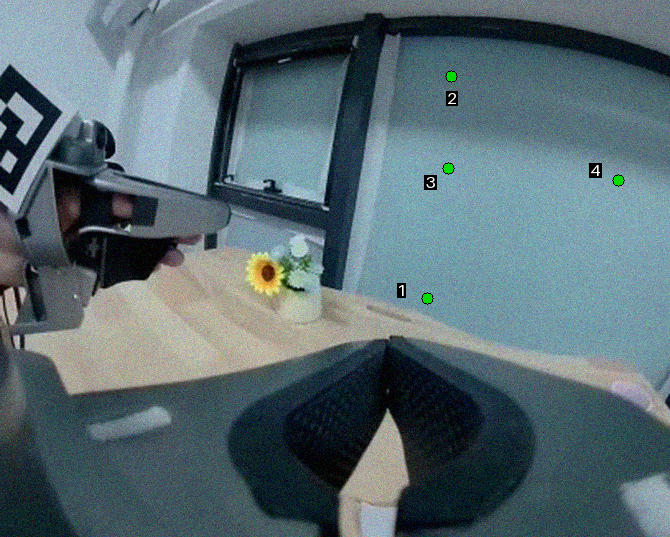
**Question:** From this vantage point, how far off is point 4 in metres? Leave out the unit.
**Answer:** 0.460

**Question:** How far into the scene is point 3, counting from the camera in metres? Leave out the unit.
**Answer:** 0.784

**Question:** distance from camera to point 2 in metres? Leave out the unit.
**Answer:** 0.670

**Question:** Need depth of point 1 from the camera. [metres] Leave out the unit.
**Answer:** 0.965

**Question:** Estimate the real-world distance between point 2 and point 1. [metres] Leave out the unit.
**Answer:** 0.891

